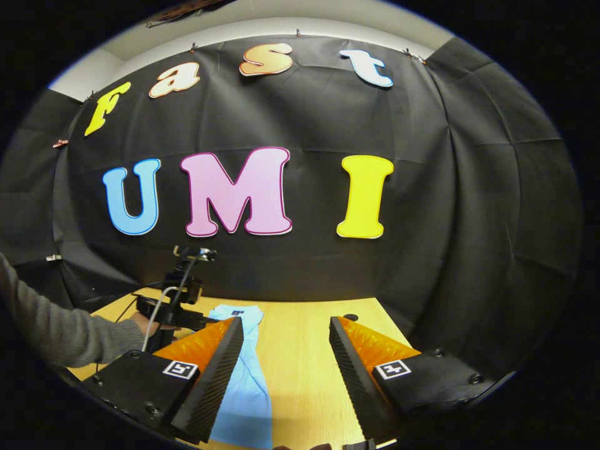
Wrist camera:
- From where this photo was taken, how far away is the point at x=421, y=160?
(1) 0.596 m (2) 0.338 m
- (1)
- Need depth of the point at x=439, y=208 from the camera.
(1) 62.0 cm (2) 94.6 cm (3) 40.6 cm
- (1)
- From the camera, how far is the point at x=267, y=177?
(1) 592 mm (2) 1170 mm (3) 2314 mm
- (1)
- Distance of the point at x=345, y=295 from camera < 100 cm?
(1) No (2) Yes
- (2)
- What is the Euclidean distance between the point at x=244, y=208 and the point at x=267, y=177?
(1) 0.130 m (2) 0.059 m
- (1)
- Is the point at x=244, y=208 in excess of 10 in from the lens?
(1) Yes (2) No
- (1)
